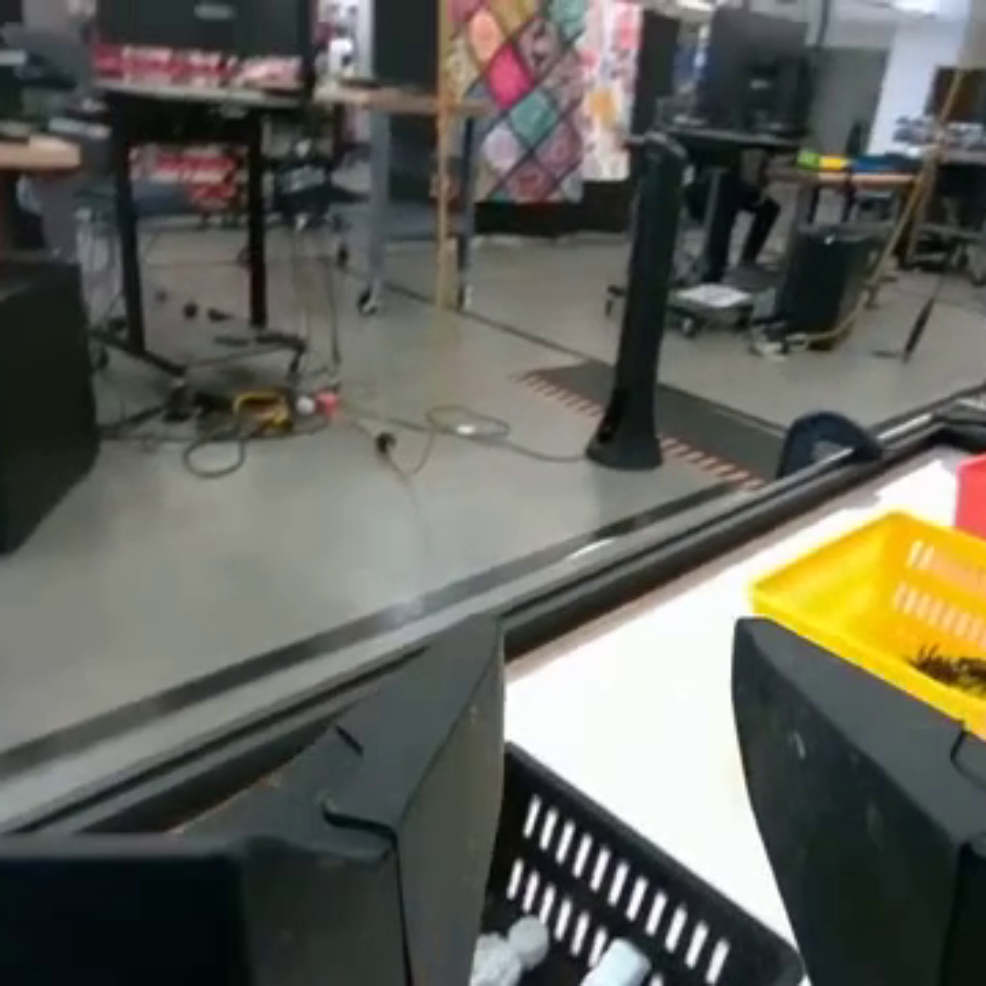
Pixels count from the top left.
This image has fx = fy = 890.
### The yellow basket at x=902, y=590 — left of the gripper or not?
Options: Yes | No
No

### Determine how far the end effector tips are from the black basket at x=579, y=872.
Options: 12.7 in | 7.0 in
7.0 in

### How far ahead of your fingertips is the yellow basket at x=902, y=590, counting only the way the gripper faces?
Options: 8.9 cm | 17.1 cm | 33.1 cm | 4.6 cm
33.1 cm

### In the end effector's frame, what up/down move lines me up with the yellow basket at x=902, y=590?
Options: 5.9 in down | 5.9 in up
5.9 in down

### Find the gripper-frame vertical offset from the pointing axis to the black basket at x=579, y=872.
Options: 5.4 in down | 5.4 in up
5.4 in down

